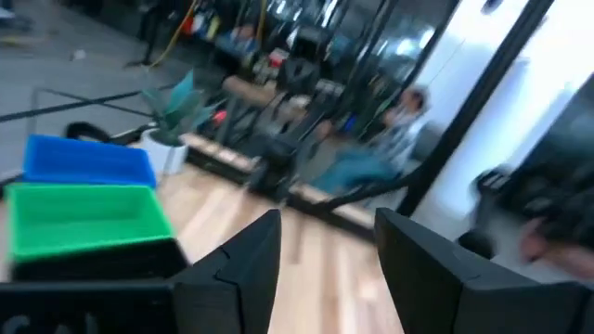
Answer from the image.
(1) Test item: indicate whether the green basket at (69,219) is located left or right of the gripper. Use a full sentence.
Solution: To line up with the green basket, the gripper must shift left.
(2) remaining gripper advance to the green basket? No need to be exact. Use a full sentence.
Solution: Counting only the direction the gripper points, the green basket is ahead of the jaw tips by 26 cm.
